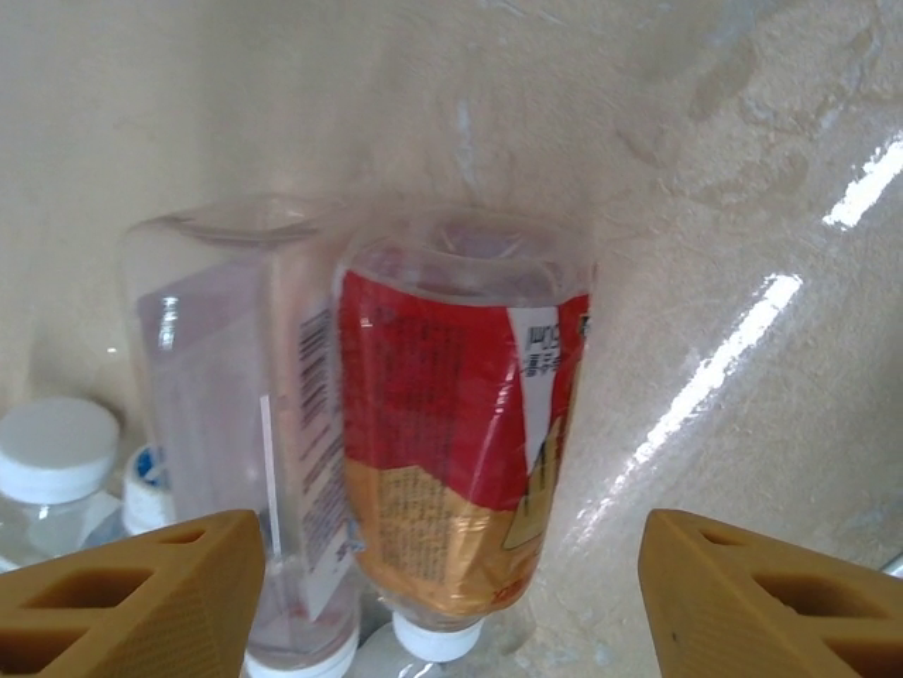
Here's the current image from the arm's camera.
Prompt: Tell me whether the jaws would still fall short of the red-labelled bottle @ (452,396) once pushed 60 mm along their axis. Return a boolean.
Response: False

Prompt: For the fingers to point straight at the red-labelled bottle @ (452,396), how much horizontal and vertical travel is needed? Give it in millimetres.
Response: Left 0 mm; up 10 mm

